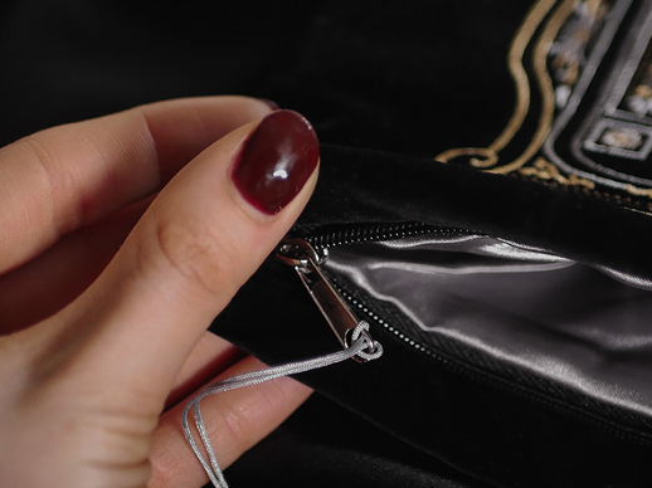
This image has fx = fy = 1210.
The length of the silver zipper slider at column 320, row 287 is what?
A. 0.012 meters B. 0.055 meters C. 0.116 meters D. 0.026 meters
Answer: D. 0.026 meters
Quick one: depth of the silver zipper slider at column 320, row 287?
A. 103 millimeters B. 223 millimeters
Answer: B. 223 millimeters
